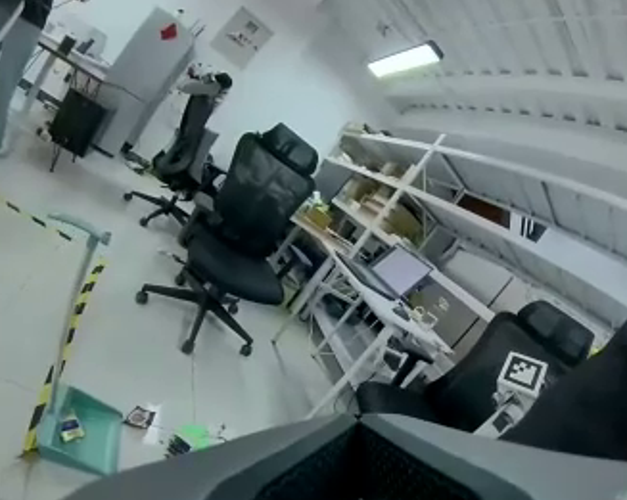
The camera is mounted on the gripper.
The surface at (92, 301) has a depth from the camera of 1.19 m.
The depth at the surface at (344, 33) is 3.54 m.
The distance between the lens and the surface at (562, 272) is 1.23 m.
The depth at the surface at (177, 399) is 1.04 m.
The depth of the surface at (468, 280) is 3.30 m.
For the surface at (455, 62) versus the surface at (194, 58), the deeper object is the surface at (194, 58).
The actual distance between the surface at (92, 301) and the surface at (468, 280) is close to 3.66 m.
